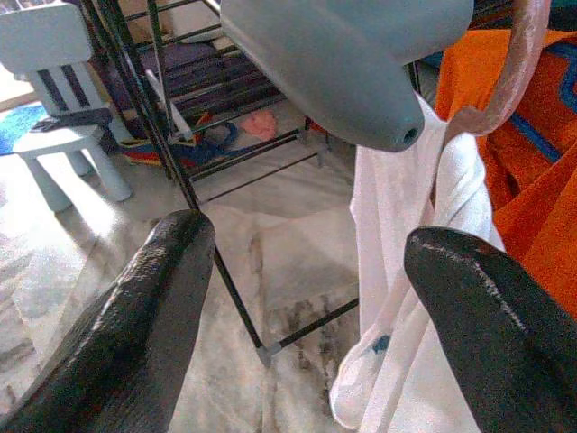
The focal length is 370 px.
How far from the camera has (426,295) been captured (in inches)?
3.68

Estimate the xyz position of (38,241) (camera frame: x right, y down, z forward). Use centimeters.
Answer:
(-80.3, 8.4, 115.7)

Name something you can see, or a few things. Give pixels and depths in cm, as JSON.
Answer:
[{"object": "pink hook", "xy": [505, 72], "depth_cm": 12.9}]

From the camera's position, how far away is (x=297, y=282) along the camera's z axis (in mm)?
951

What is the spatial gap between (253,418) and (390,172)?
702 mm

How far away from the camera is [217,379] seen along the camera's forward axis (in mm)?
800

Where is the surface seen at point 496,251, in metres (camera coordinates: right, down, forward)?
(0.043, 0.008, 0.076)

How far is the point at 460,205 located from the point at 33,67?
1.414m

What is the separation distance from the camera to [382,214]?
0.754 feet

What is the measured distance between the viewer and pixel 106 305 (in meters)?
0.061

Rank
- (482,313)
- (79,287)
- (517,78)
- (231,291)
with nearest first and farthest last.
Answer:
(482,313) < (517,78) < (231,291) < (79,287)

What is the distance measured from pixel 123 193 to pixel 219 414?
79.6 cm

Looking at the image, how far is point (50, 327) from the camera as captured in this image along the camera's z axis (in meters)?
0.929

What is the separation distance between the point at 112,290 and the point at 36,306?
3.765 feet

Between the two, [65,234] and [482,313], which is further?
[65,234]

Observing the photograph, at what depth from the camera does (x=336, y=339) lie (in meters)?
0.832

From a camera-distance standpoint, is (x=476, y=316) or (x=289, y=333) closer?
(x=476, y=316)

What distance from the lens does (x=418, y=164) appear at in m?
0.182
